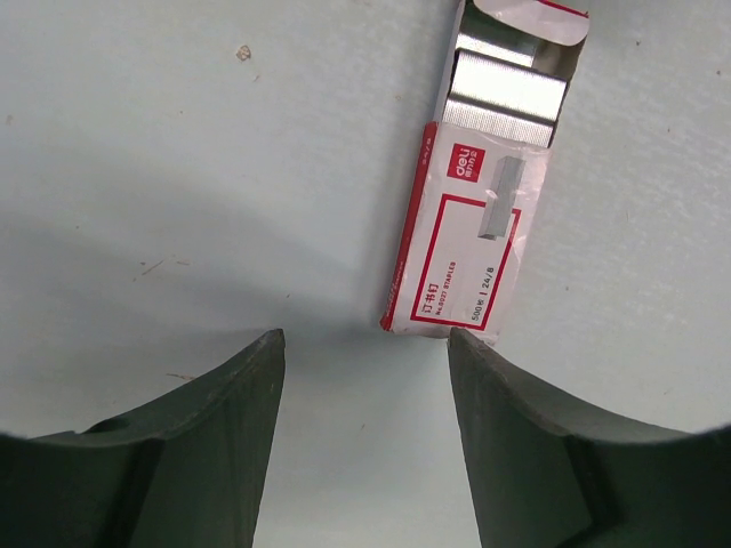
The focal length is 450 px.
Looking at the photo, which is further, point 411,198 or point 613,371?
point 613,371

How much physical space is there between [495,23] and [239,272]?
108mm

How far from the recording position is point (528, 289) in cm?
16.3

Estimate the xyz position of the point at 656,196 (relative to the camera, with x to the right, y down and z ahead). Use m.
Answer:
(0.105, -0.030, 0.162)

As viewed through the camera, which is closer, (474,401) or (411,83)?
(474,401)

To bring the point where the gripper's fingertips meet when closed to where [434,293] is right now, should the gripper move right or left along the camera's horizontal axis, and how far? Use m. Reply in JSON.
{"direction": "right", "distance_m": 0.023}

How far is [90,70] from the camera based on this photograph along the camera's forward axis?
0.122 metres

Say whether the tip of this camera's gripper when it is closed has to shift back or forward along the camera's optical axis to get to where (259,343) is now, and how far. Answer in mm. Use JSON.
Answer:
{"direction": "back", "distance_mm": 20}

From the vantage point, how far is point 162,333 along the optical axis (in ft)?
0.470

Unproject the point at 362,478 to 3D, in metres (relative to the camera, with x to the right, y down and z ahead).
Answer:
(-0.003, 0.077, 0.171)

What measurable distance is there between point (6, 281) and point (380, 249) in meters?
0.114

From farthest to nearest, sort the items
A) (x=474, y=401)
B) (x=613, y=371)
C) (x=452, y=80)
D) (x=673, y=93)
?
(x=613, y=371)
(x=673, y=93)
(x=452, y=80)
(x=474, y=401)

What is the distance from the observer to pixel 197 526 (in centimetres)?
7.8

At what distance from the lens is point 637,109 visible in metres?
0.152

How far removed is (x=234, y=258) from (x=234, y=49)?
6.1 centimetres

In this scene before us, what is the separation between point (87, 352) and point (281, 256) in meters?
0.069

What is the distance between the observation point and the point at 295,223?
0.142 m

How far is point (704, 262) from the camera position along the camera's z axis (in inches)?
6.81

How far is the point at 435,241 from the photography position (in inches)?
5.58

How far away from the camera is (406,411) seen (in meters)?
0.166

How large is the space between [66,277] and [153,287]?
0.025 m

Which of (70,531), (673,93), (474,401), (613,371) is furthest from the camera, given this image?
(613,371)

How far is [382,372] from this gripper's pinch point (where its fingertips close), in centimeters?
2.1

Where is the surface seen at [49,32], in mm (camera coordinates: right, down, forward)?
(-85, -65, 118)

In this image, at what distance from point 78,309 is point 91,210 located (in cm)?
3.2

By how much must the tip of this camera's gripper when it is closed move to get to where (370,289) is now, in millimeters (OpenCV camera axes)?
(2, -14, 3)
